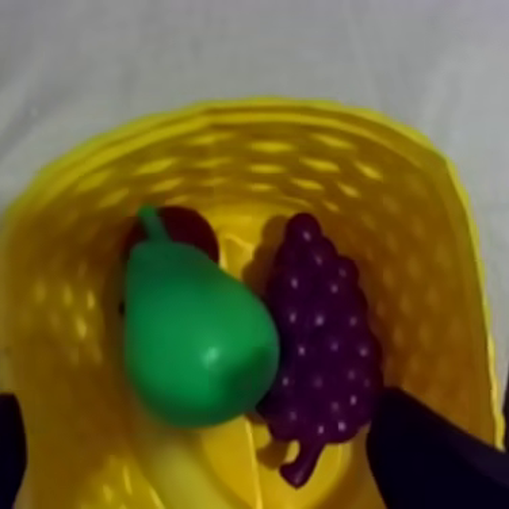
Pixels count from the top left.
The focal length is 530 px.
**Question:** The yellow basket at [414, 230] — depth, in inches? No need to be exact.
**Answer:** about 8 in

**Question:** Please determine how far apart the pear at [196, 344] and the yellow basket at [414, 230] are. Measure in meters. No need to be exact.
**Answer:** about 0.11 m

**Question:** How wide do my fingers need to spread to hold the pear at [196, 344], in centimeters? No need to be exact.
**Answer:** about 7 cm

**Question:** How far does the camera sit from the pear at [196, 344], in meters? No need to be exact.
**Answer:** about 0.22 m

